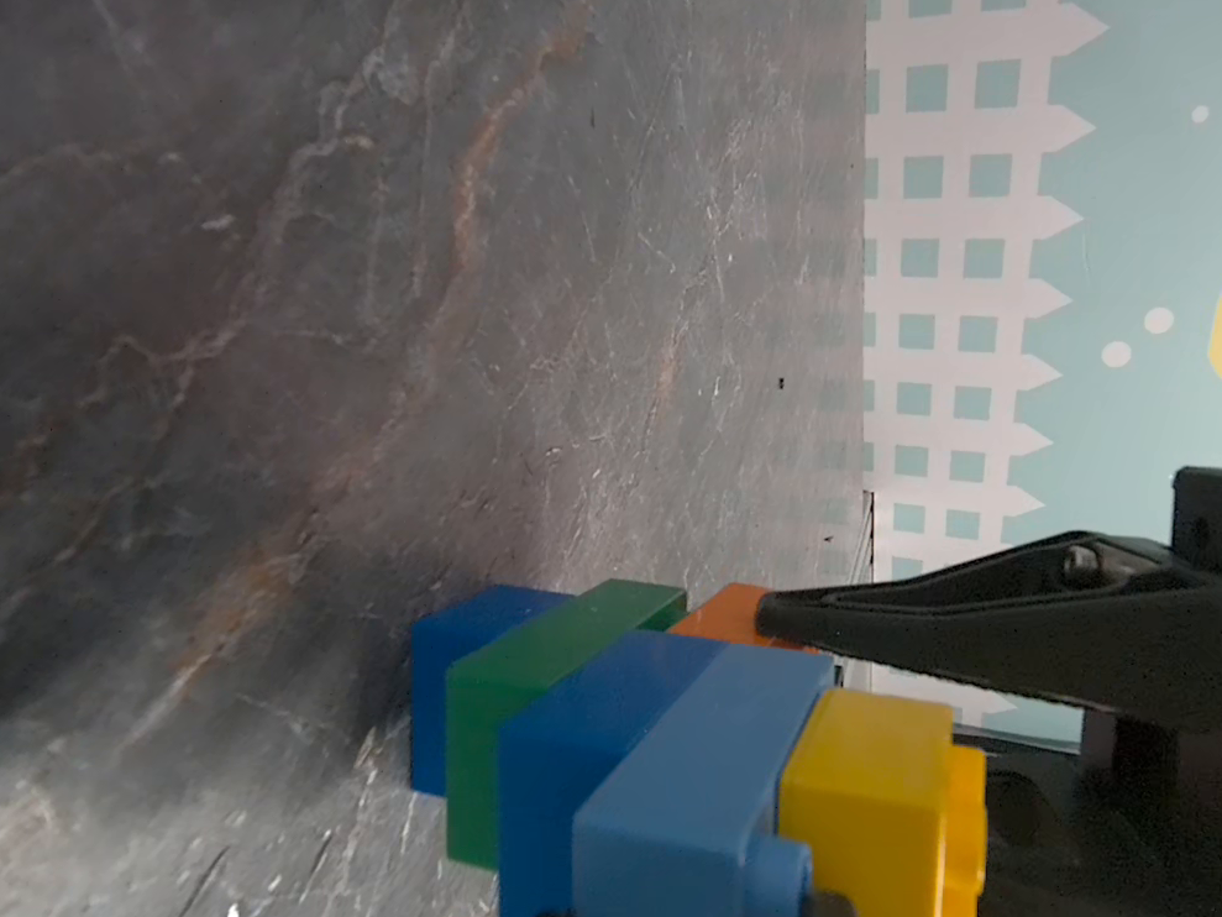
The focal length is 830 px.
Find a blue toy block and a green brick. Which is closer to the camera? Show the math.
Blue toy block: pixel (686, 868), depth ~ 8.3 cm
Green brick: pixel (505, 677), depth ~ 13.1 cm
Comparison: 8.3 < 13.1
Answer: blue toy block
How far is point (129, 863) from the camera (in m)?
0.104
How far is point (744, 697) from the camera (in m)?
0.115
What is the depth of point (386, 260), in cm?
13.9
